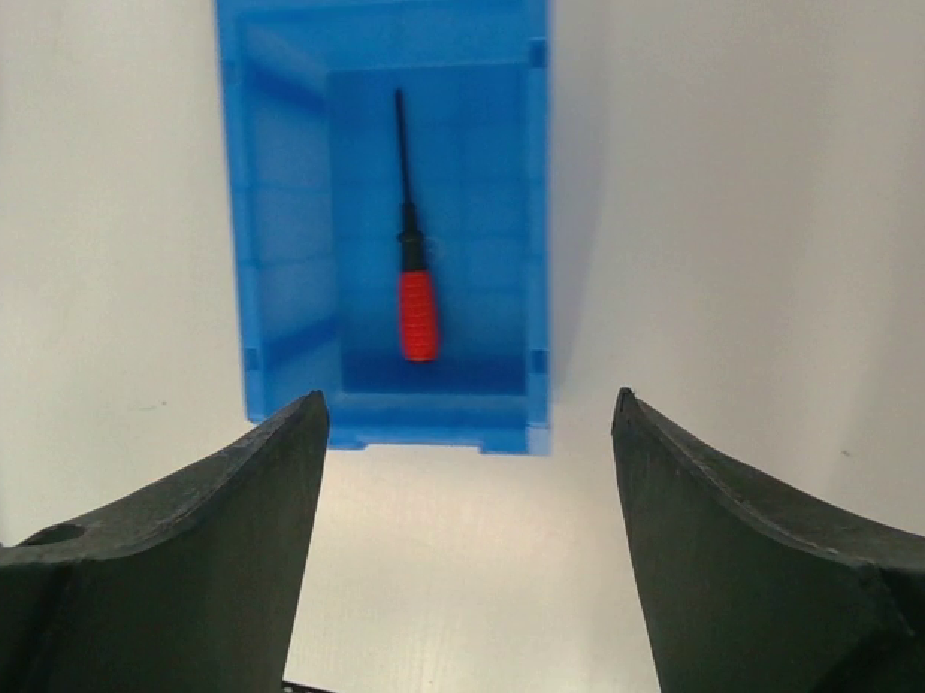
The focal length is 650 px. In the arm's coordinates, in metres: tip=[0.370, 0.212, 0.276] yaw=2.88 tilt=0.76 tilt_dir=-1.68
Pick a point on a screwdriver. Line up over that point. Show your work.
Screwdriver: pixel (413, 269)
Where the gripper would land: (518, 323)
Offset right in the image ≈ -0.072 m
Offset up in the image ≈ 0.020 m
Image right, in the arm's axes = (cos(yaw), sin(yaw)) = (cos(2.88), sin(2.88)) = (-0.966, 0.259)
Image up, in the arm's axes = (-sin(yaw), cos(yaw)) = (-0.259, -0.966)
Move = offset right × image right + offset up × image up = -0.072 × (-0.966, 0.259) + 0.020 × (-0.259, -0.966) = (0.064, -0.038) m
Goal = tip + move = (0.370, 0.212) + (0.064, -0.038) = (0.434, 0.174) m
Length of the move = √(0.064² + (-0.038)²) = 0.074 m
Lined up before moving (within 0.02 m)? 0.074 ≥ 0.02, so no
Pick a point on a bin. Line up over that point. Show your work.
Bin: pixel (286, 260)
Where the gripper would land: (518, 323)
Offset right in the image ≈ -0.128 m
Offset up in the image ≈ 0.027 m
Image right, in the arm's axes = (cos(yaw), sin(yaw)) = (cos(2.88), sin(2.88)) = (-0.966, 0.259)
Image up, in the arm's axes = (-sin(yaw), cos(yaw)) = (-0.259, -0.966)
Move = offset right × image right + offset up × image up = -0.128 × (-0.966, 0.259) + 0.027 × (-0.259, -0.966) = (0.117, -0.059) m
Goal = tip + move = (0.370, 0.212) + (0.117, -0.059) = (0.487, 0.153) m
Length of the move = √(0.117² + (-0.059)²) = 0.131 m
Lined up before moving (within 0.02 m)? 0.131 ≥ 0.02, so no
